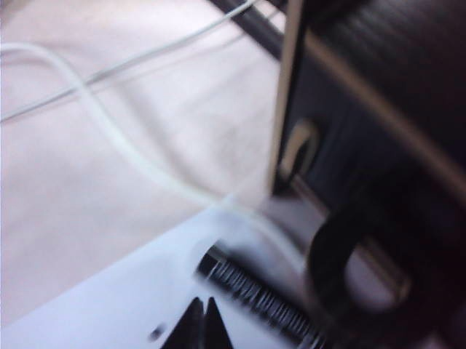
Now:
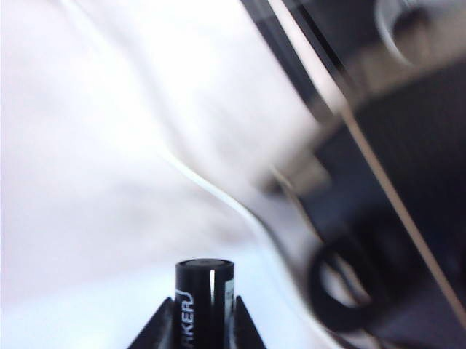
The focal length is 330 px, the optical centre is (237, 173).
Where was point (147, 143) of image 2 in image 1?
[145, 171]
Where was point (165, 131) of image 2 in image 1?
[161, 154]
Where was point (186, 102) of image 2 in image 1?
[178, 120]
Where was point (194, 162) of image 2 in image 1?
[197, 179]
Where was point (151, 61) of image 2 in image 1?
[137, 91]
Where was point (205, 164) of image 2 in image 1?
[209, 178]
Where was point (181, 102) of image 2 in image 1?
[173, 121]
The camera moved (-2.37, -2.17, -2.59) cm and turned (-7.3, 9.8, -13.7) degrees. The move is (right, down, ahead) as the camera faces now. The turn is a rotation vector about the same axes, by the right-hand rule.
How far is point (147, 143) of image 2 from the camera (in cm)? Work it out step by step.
Same point in image 1: (145, 171)
Lens distortion: small
Corrected for the turn = (145, 171) rotated by (7.3, -9.8, 13.7) degrees = (88, 97)
Parallax in x = 88 - 147 = -59 px
Pixels from centre = 88 - 237 = -149 px
Depth = (focal length · move right - pixels from centre · move ahead) / parallax = (330 · (-2.37) - (-149) · (-2.59)) / (-59) = (-782.1 - 385.91) / (-59) = -1168.01 / (-59) = 19.8 cm
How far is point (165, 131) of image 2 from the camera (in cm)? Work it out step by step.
Same point in image 1: (161, 154)
Lens distortion: small
Corrected for the turn = (161, 154) rotated by (7.3, -9.8, 13.7) degrees = (109, 83)
Parallax in x = 109 - 165 = -56 px
Pixels from centre = 109 - 237 = -128 px
Depth = (focal length · move right - pixels from centre · move ahead) / parallax = (330 · (-2.37) - (-128) · (-2.59)) / (-56) = (-782.1 - 331.52) / (-56) = -1113.62 / (-56) = 19.9 cm
